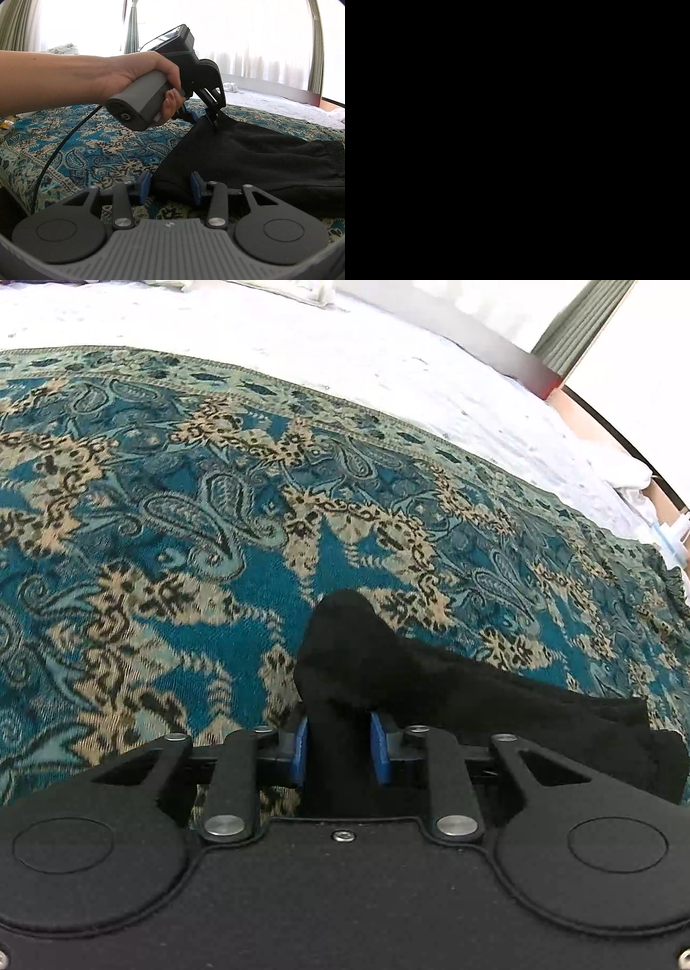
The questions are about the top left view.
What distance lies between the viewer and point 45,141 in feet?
0.74

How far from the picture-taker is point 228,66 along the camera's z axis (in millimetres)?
1475

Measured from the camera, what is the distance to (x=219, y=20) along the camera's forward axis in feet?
4.31

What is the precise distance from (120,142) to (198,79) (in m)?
0.15

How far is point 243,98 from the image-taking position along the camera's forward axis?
2.911ft

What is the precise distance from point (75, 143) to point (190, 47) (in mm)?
229

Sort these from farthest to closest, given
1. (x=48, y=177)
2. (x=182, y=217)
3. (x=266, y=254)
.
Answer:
(x=48, y=177) > (x=182, y=217) > (x=266, y=254)

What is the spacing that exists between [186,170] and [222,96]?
146mm

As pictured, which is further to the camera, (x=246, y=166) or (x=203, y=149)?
(x=203, y=149)

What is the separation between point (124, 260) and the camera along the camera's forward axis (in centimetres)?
3.7

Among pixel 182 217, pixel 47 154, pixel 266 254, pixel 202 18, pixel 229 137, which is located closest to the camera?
pixel 266 254

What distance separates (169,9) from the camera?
1.42 metres

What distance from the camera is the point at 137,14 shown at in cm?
152.5

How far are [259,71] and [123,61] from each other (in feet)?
5.52

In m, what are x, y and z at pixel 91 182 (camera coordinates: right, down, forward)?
(-0.083, 0.048, 0.153)

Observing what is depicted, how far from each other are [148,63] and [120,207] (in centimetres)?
13.8

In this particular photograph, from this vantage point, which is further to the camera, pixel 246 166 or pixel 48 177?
pixel 246 166

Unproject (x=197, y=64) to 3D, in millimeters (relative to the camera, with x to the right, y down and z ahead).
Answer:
(38, -103, 210)

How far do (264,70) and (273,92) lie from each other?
0.24 meters

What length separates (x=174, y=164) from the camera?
0.17 meters

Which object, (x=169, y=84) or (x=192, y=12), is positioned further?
(x=192, y=12)

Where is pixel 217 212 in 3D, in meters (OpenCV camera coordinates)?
(0.020, 0.033, 0.063)

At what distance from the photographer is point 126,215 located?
0.06m
